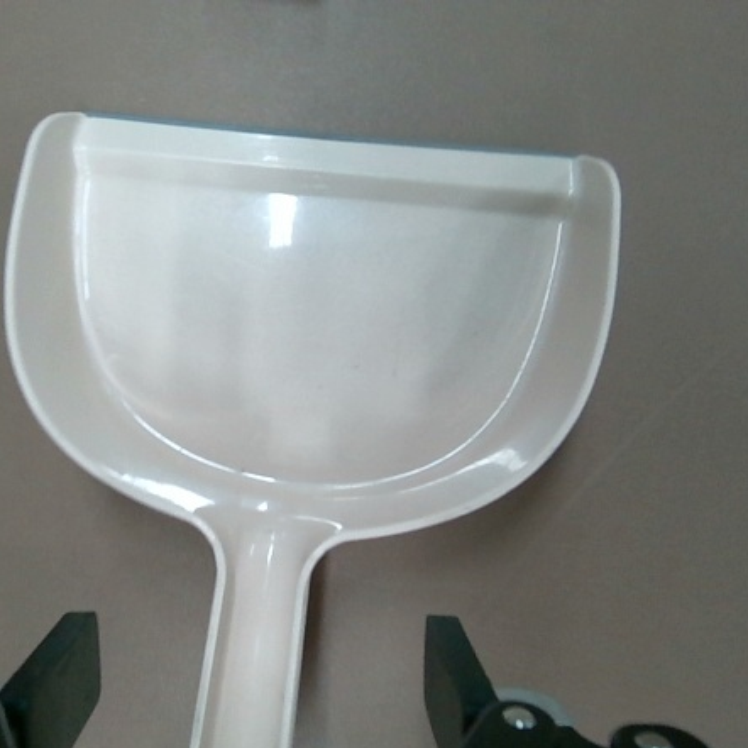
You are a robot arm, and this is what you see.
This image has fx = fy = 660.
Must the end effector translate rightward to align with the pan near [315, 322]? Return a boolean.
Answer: true
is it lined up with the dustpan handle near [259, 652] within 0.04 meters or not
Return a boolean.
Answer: true
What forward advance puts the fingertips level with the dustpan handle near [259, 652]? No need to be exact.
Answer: 2 inches forward.
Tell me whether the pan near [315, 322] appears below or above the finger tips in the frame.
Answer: In the frame, the pan near [315, 322] is above the finger tips.
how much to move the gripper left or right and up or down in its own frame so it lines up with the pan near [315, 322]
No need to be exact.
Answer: 1 inch right and 4 inches up.
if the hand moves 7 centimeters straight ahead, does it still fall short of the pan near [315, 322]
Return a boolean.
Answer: true
